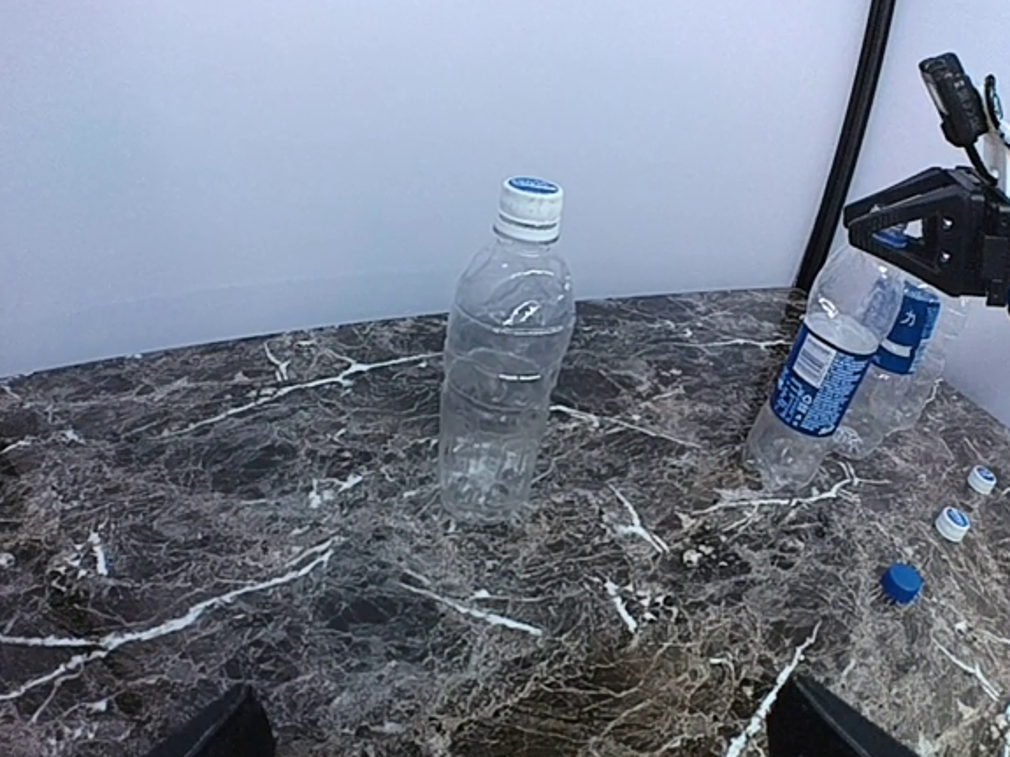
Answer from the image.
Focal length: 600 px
narrower than 40 millimetres, the bottle at column 513, row 304? Write 1 for yes and 0 for no.

0

Say which is nearer to the lens: the blue cap at column 900, row 580 or the bottle at column 513, row 304.

bottle

